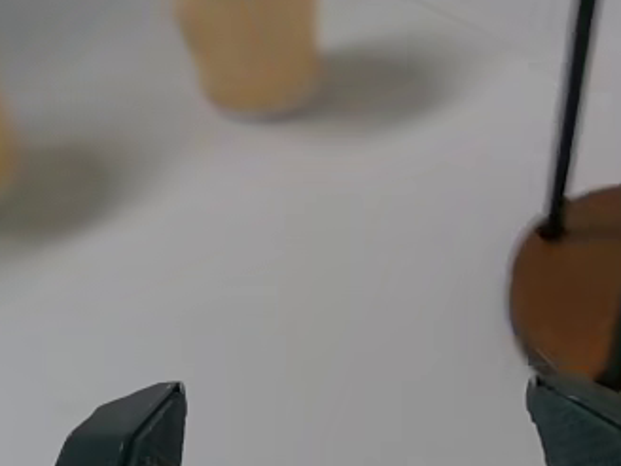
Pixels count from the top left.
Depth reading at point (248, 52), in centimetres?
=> 32.6
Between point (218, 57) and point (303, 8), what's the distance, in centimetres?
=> 4.1
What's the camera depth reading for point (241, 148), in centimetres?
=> 31.3
